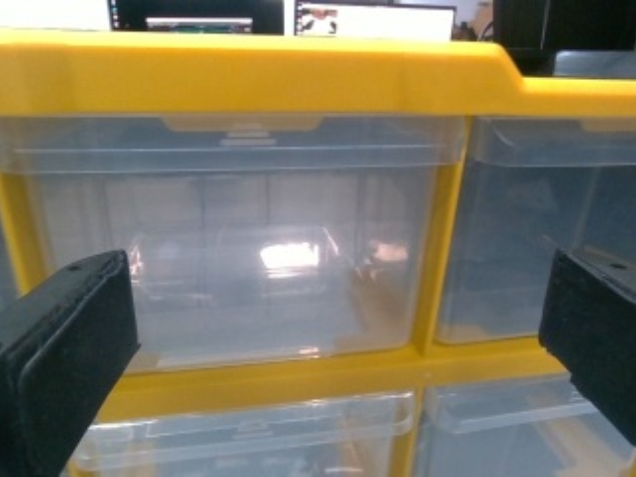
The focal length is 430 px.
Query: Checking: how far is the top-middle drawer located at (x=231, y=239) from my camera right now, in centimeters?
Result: The camera is 12.3 centimeters from the top-middle drawer located at (x=231, y=239).
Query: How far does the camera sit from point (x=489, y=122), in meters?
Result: It's roughly 0.115 meters from the lens.
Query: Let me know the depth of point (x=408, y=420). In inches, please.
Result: It's 6.2 inches away.
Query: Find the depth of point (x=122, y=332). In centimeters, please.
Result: Looks like 8.4 centimeters.
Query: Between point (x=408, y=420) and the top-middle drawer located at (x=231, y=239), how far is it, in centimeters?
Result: Close to 9.4 centimeters.
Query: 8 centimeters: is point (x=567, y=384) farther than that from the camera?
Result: yes
